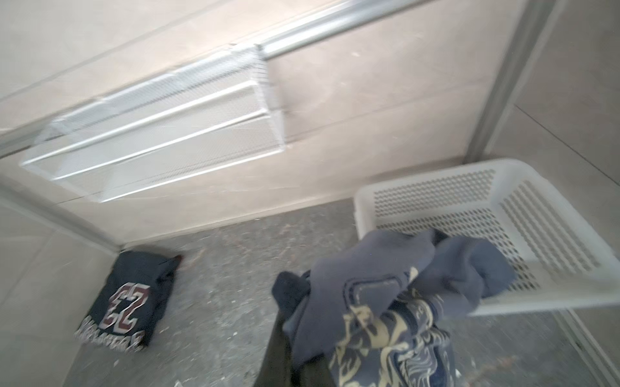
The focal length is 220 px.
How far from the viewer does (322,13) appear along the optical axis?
32.2 centimetres

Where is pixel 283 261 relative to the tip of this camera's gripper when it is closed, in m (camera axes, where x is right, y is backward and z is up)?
(-0.044, -0.480, -0.120)

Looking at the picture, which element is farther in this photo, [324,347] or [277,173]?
[277,173]

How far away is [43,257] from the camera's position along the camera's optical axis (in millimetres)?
625

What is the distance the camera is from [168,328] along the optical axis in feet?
1.80

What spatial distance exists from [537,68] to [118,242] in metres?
1.19

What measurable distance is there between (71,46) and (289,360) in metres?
0.53

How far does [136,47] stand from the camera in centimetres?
35.0

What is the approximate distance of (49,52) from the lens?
0.35 meters

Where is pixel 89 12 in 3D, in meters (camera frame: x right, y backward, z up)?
(-0.307, -0.317, 0.247)

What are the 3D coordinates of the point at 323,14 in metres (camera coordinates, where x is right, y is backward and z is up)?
(0.035, -0.322, 0.248)

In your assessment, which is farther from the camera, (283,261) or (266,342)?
(283,261)

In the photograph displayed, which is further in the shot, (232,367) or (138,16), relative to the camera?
(232,367)

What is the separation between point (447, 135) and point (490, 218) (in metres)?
0.20

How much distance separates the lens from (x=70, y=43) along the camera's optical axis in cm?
34.4

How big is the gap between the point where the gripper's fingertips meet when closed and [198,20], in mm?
405

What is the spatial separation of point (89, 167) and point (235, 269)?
37.4 cm

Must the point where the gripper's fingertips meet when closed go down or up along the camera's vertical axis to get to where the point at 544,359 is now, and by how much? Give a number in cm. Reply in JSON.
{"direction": "down", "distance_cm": 20.6}

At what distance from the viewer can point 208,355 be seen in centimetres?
48.9

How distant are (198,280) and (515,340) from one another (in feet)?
2.29

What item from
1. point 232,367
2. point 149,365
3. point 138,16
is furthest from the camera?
point 149,365

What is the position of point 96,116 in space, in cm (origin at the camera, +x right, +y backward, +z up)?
(-38.0, -40.5, 13.3)

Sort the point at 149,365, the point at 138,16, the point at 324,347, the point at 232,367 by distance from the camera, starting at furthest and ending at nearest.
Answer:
the point at 149,365 > the point at 232,367 > the point at 138,16 > the point at 324,347

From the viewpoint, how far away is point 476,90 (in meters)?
0.43

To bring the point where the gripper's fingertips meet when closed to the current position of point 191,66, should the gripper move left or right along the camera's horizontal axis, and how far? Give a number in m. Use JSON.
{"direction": "left", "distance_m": 0.175}

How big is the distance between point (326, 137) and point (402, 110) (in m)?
0.17

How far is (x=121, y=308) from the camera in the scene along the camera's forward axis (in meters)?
0.60
